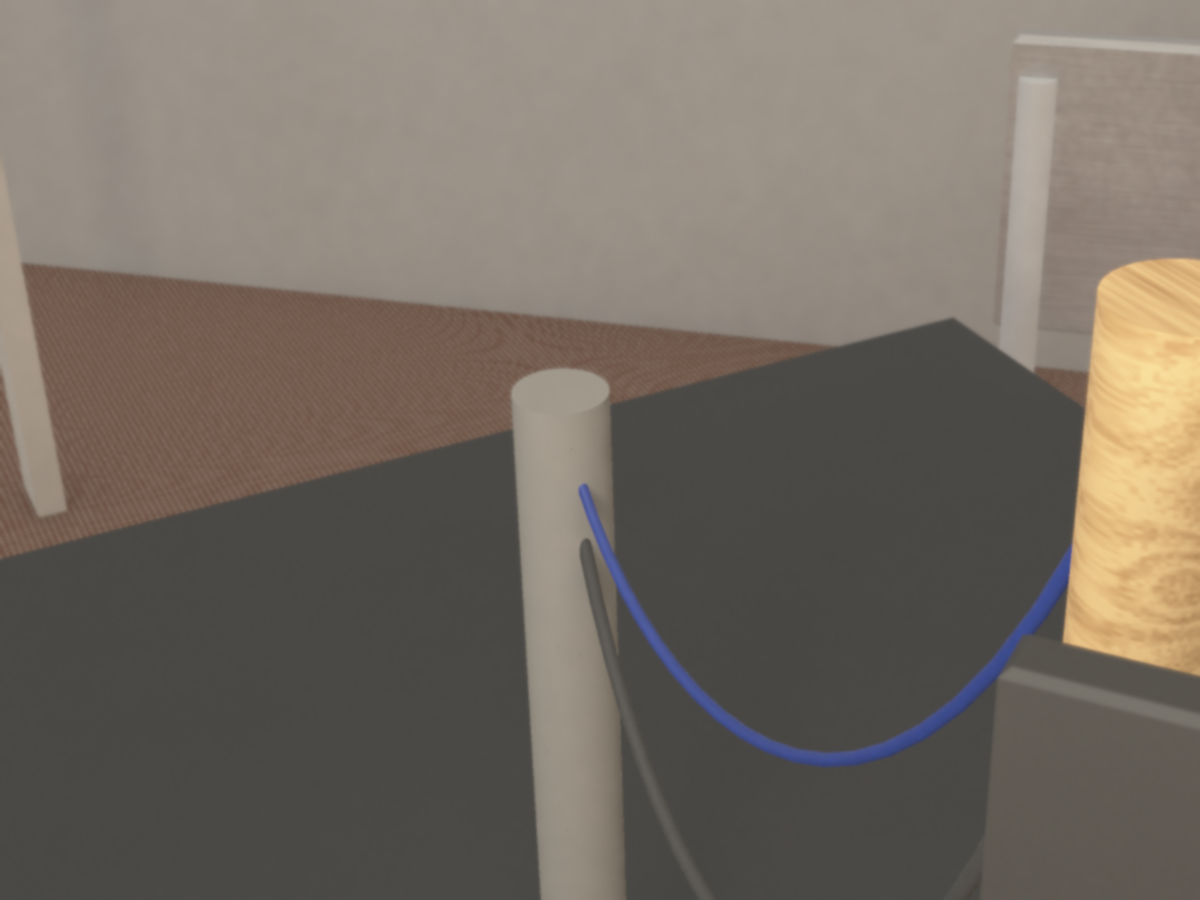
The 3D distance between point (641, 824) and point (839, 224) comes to two thousand seventy-two millimetres.
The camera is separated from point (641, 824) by eight hundred fifty millimetres.
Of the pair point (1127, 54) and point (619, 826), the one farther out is point (1127, 54).
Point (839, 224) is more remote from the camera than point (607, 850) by two thousand two hundred six millimetres.
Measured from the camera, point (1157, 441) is three hundred eight millimetres away.
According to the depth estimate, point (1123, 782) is two hundred millimetres from the camera.
